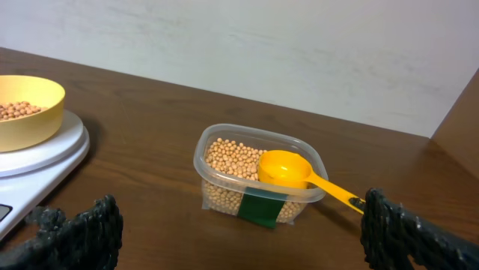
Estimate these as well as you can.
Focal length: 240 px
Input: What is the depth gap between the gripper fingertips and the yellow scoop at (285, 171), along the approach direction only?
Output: Around 17.8 centimeters.
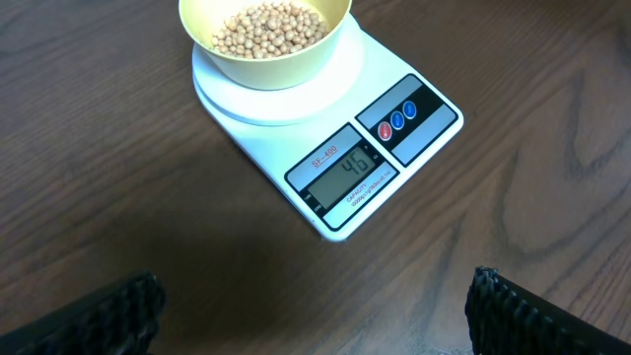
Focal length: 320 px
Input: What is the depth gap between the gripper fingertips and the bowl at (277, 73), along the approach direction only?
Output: Around 15.1 centimeters.
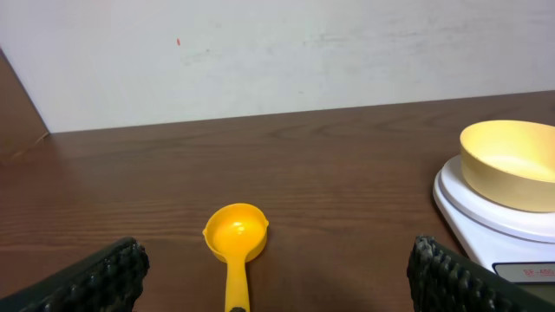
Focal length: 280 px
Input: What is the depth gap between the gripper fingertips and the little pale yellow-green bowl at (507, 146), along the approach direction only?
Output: Around 22.0 centimeters.
